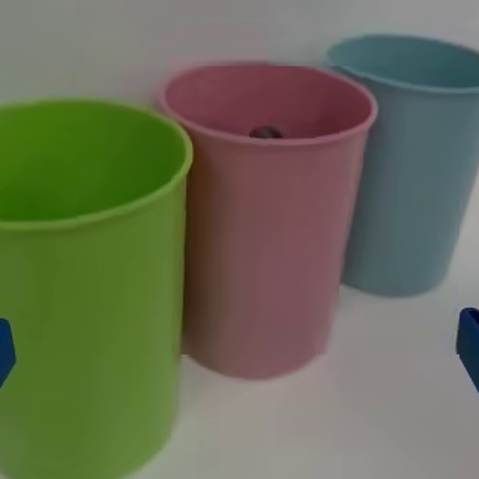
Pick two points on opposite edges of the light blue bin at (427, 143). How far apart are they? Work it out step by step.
True size ≈ 26.3 cm
Edges: (417, 38), (417, 293)
Apparent size = 293 - 38 = 255 px
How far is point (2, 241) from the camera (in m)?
0.291
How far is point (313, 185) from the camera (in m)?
0.411
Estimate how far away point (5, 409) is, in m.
0.361
